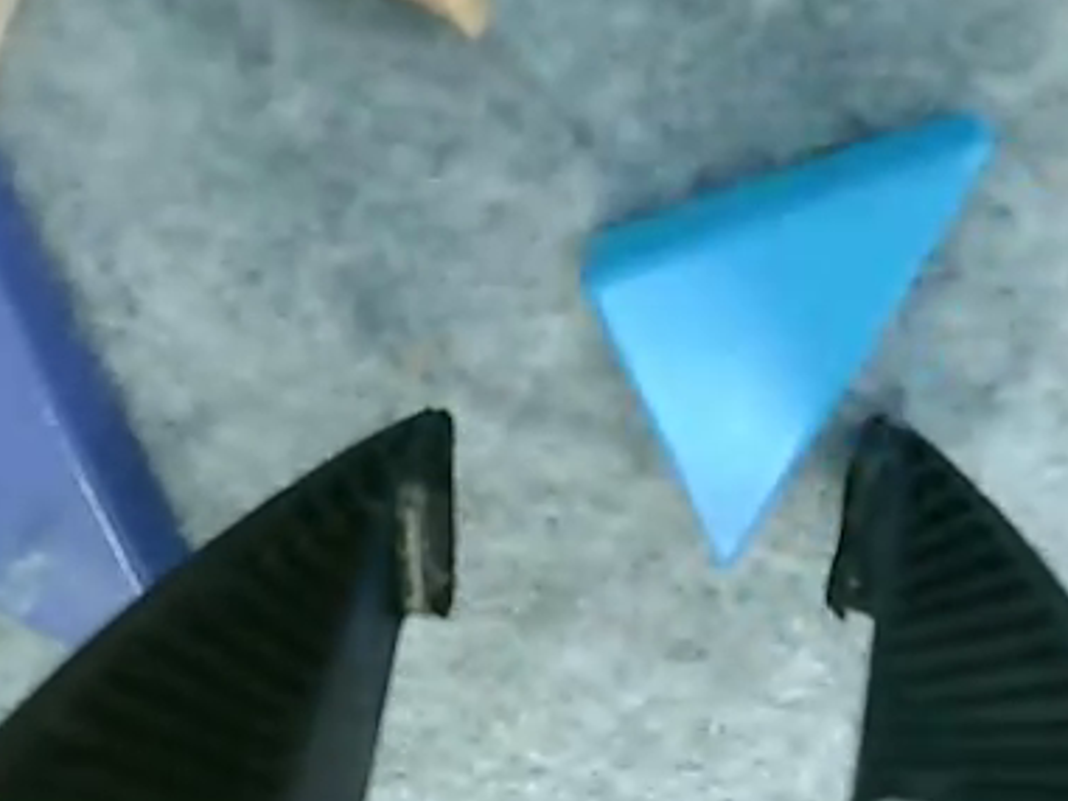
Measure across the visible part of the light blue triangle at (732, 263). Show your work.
Real span ≈ 2.2 cm
Edge pixels: (653, 213), (870, 352)
Apparent span = √((870 − 653)² + (352 − 213)²) = 258 px
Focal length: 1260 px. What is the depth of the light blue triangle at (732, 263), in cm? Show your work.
Distance = focal length × real span / apparent span = 1260 × 2.2 / 258 = 10.7 cm
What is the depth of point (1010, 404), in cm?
11.6
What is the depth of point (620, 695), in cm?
14.0
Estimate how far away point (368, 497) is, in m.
0.107
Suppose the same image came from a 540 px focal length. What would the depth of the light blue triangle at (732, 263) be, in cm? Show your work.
Distance = focal length × real span / apparent span = 540 × 2.2 / 258 = 4.6 cm
